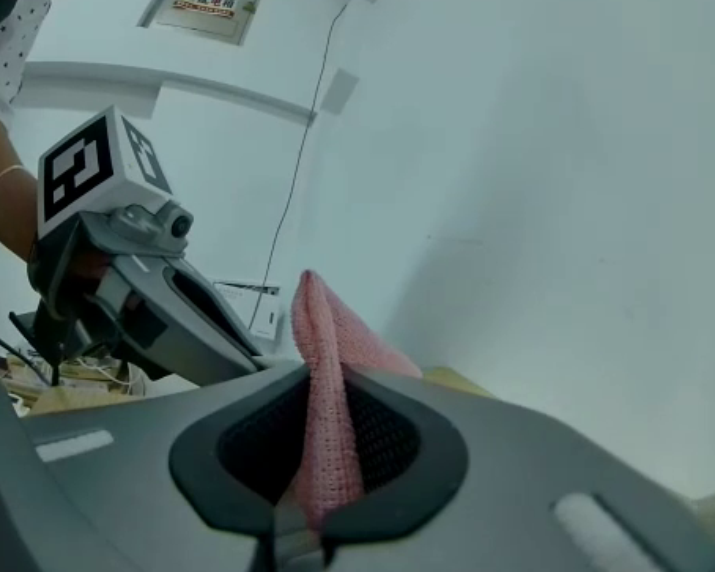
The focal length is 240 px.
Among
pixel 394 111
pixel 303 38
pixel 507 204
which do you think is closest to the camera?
pixel 507 204

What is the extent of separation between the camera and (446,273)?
482 mm

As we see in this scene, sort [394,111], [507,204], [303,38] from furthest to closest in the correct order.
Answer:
1. [303,38]
2. [394,111]
3. [507,204]

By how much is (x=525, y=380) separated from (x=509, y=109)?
18.58 inches

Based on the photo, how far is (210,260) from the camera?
0.853 m

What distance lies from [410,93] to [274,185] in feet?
2.082

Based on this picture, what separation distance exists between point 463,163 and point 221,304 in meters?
0.504

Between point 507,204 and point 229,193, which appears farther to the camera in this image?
point 229,193

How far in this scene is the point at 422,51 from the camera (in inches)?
19.16

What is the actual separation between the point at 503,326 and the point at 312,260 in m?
0.739

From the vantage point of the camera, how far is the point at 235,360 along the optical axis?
4.66 inches

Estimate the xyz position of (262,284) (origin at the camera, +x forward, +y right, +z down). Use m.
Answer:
(1.005, -0.423, 0.000)

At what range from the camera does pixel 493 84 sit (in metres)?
0.355

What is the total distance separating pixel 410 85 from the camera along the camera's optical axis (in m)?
0.542

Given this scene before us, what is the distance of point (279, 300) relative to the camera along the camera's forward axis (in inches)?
38.91

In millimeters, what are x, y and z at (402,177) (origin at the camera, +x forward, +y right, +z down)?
(581, 124, -281)

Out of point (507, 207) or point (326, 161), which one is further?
point (326, 161)

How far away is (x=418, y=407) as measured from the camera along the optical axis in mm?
74

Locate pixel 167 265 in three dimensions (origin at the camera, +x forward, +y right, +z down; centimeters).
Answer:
(13.1, -12.8, -1.0)

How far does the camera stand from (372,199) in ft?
2.221

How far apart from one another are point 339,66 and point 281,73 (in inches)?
9.77

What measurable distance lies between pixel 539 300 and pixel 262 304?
0.930 meters

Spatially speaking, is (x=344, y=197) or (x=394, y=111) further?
(x=344, y=197)
